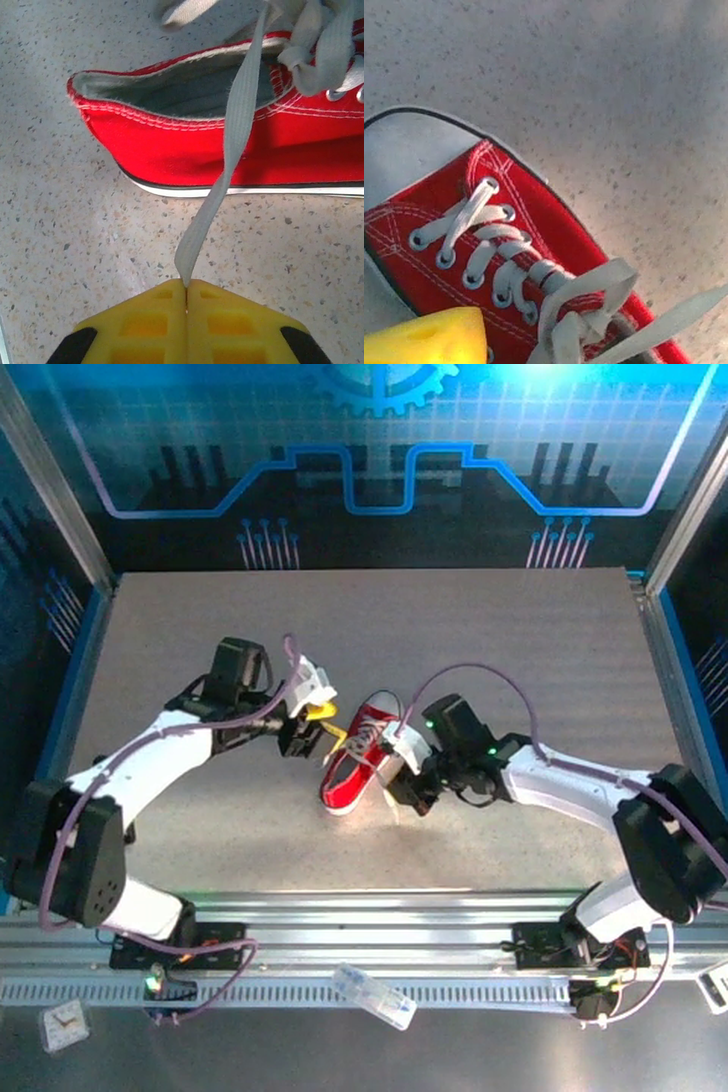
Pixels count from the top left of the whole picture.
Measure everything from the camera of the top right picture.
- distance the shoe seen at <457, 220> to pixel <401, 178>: 3.5 cm
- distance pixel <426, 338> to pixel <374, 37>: 29.0 cm
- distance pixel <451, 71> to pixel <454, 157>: 10.0 cm
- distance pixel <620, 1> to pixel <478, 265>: 24.6 cm
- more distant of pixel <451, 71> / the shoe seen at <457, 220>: pixel <451, 71>
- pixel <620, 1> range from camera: 36.1 cm
